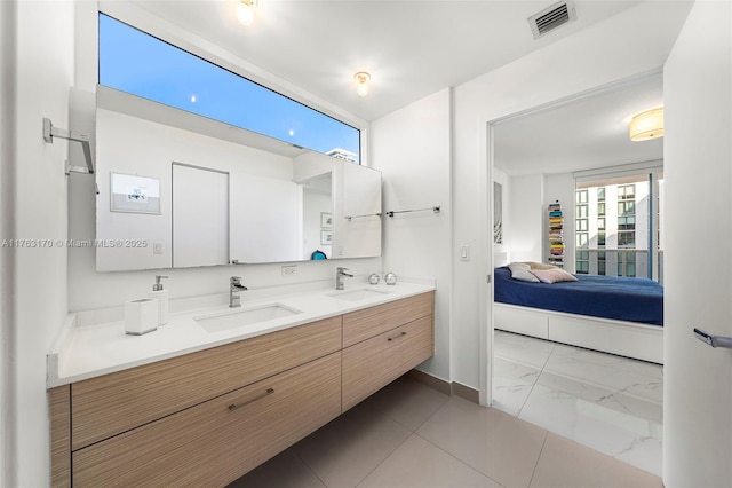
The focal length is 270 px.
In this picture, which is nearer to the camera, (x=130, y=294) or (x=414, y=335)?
(x=130, y=294)

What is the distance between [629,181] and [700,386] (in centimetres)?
528

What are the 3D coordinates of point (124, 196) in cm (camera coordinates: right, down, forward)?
(-114, -22, 128)

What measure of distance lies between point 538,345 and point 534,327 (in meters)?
0.25

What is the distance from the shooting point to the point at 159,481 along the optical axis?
0.91m

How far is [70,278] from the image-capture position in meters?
1.18

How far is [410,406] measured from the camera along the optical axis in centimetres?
197

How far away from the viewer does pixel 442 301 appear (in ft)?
7.06

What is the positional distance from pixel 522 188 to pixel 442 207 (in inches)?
161

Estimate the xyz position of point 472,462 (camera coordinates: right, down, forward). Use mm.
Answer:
(575, 1171, 1460)

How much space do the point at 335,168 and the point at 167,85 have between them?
3.75 ft

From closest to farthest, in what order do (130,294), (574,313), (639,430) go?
(130,294), (639,430), (574,313)

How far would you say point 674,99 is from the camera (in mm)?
1151

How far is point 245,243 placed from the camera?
169cm

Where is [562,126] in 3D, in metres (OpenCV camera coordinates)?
(2.22, -1.33, 3.08)

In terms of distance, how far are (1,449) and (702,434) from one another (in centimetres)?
188

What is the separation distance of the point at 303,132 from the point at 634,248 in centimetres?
581

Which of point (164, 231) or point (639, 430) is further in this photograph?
point (639, 430)

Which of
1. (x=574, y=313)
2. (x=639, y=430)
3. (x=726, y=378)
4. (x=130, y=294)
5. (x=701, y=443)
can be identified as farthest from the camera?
(x=574, y=313)

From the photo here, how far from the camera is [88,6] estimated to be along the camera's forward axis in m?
1.27

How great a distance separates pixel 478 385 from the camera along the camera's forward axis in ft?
6.53

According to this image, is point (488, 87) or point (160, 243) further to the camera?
point (488, 87)

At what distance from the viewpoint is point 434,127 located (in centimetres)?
217
